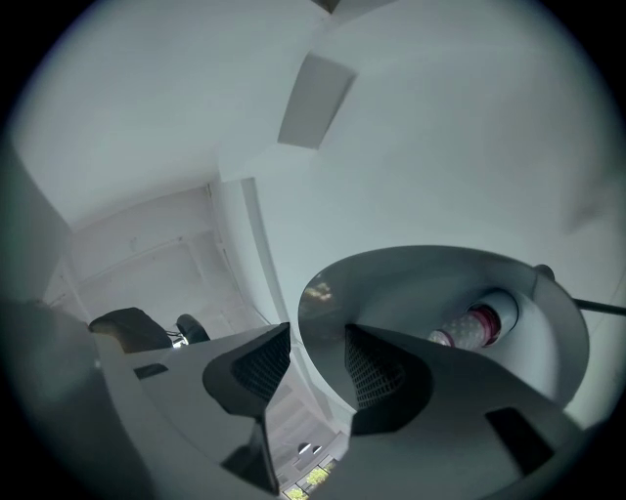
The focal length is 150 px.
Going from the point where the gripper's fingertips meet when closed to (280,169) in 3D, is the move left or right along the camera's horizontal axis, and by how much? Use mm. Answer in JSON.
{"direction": "left", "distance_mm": 141}

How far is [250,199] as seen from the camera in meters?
0.69

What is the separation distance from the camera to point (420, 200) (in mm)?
253

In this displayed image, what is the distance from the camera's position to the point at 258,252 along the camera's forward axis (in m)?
0.79

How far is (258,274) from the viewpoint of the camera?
917 millimetres

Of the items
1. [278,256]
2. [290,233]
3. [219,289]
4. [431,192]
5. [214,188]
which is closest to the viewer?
[431,192]

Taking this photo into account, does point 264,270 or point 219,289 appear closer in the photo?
point 264,270

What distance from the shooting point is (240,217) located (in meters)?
0.81

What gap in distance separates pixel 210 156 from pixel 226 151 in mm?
293

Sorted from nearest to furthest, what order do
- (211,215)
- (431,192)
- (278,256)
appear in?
(431,192)
(278,256)
(211,215)

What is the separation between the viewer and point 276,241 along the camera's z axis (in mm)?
716

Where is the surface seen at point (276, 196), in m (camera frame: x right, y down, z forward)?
(-0.180, -0.235, 0.588)

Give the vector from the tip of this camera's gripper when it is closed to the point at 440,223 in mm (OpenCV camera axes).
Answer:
(247, -110, 133)

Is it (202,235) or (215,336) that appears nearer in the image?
(202,235)

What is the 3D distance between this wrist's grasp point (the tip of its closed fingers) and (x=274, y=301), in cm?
89.7

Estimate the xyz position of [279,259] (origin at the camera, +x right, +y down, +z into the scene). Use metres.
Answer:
(-0.208, 0.038, 0.760)

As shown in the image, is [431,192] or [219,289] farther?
[219,289]

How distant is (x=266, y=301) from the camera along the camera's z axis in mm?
1019

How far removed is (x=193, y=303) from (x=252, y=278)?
3.248 feet

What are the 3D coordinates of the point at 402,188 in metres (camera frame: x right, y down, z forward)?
(0.174, -0.132, 0.270)

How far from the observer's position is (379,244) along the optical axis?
35.4 cm

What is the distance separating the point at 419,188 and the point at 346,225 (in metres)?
0.20

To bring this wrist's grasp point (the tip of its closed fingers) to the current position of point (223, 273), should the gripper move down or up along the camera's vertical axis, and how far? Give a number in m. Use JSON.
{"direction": "down", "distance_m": 0.200}

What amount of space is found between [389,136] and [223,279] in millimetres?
1892

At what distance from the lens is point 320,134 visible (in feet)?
1.05

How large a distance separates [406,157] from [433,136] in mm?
68

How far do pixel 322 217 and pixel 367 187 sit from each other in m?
0.17
